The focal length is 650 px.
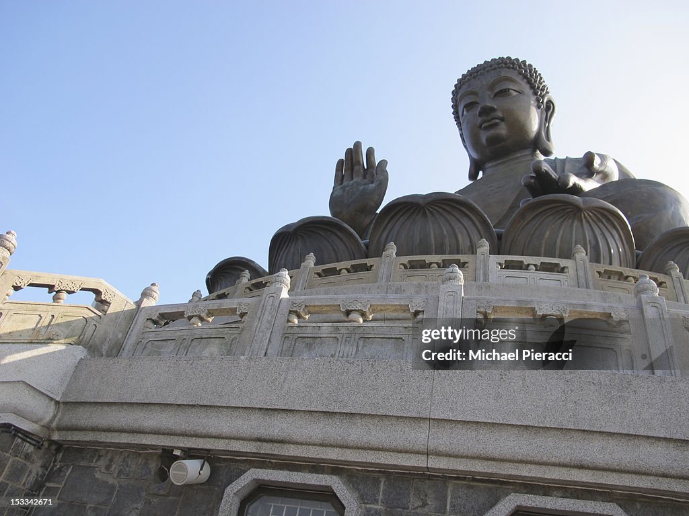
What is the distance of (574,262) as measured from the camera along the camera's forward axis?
22.7 ft

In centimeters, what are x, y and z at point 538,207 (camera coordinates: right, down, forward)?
(248, -65, 824)

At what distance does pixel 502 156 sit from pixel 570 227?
5.88 m

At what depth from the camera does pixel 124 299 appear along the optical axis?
512 centimetres

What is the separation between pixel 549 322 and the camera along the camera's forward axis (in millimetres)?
4734

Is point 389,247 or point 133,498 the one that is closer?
point 133,498

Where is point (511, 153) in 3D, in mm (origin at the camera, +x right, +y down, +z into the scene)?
(3518, -2211, 13641)

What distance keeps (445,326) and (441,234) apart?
4343 mm

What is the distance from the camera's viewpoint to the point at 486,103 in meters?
13.3

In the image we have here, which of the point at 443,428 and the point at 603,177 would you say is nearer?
the point at 443,428

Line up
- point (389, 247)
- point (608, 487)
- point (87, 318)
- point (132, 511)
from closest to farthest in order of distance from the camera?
point (608, 487) → point (132, 511) → point (87, 318) → point (389, 247)

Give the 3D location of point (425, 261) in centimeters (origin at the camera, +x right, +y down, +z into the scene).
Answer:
(92, 3, 731)

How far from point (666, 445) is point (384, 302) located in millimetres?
1969

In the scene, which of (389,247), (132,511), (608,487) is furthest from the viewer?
(389,247)

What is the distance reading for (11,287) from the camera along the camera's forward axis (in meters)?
4.94

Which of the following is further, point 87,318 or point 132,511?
point 87,318

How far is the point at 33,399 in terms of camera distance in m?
4.18

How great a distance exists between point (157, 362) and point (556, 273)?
14.2 feet

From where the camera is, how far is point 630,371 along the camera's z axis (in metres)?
4.35

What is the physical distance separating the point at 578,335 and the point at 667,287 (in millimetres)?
2449

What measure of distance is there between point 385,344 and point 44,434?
2.34m

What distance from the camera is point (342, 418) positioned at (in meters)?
3.71

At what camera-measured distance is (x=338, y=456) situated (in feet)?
11.8
